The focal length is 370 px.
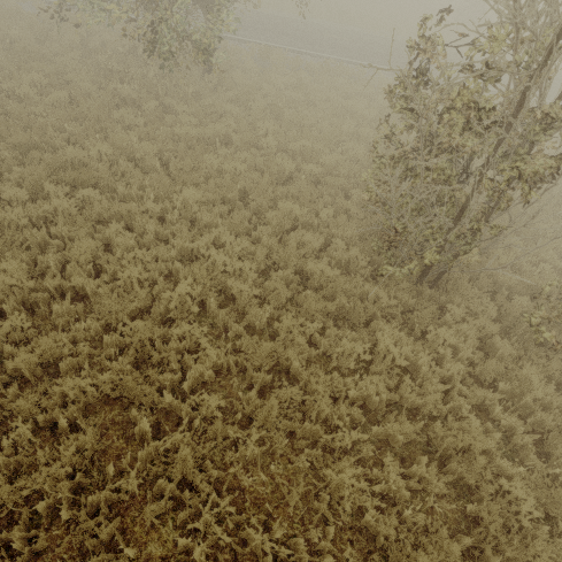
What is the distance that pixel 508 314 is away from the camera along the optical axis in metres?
7.43

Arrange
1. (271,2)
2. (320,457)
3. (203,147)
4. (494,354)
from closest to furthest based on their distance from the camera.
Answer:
(320,457) < (494,354) < (203,147) < (271,2)

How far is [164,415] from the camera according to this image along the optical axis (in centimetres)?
488

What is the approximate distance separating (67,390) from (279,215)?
5.08 meters

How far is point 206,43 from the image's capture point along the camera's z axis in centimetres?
1015

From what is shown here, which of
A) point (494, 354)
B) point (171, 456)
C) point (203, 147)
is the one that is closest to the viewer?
point (171, 456)

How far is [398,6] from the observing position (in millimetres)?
33370

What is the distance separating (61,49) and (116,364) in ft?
43.6

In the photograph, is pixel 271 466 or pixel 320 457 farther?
pixel 320 457

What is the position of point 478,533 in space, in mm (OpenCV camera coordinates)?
(2309, 2986, 4438)

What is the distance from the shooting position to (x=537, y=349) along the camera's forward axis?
684cm

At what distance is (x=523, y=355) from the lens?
23.2ft

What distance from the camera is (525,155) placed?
5371 millimetres

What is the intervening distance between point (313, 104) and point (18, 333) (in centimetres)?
1273

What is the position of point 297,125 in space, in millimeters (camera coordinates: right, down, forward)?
(450, -4864, 11807)

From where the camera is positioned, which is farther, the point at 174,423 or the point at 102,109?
the point at 102,109

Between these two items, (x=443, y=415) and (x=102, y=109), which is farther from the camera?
(x=102, y=109)

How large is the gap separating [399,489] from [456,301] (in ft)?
13.1

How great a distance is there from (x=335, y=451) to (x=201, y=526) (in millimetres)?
2069

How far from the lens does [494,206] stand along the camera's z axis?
628 centimetres

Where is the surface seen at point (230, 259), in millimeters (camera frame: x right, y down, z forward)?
(-952, -395, 6704)

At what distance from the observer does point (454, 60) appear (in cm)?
2188
